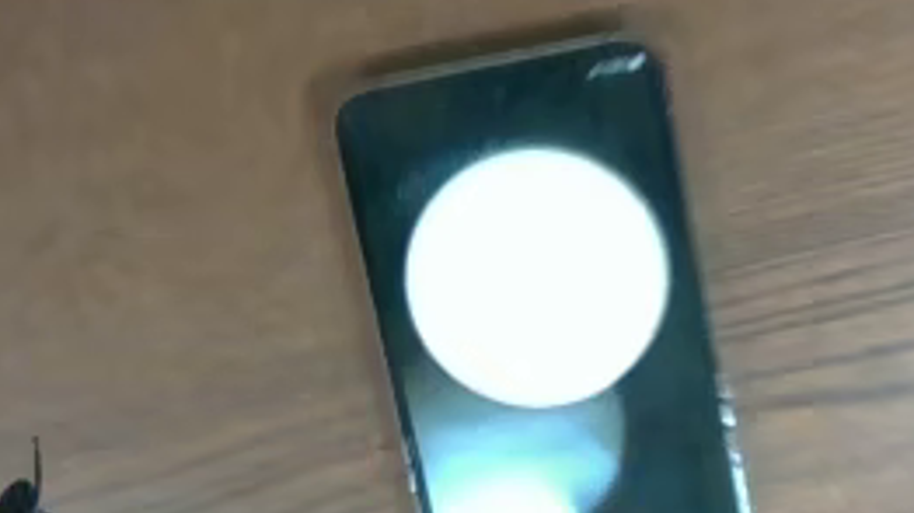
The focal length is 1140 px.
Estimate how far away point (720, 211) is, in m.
0.254
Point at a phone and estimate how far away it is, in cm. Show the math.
Location: (507, 148)
Opposite edges: (406, 444), (720, 380)
Apparent span = √((720 - 406)² + (444 - 380)²) = 320 px
True span ≈ 7.1 cm
Depth = focal length × true span / apparent span = 1140 × 7.1 / 320 = 25.3 cm
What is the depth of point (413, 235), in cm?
24.4
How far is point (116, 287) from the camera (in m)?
0.248
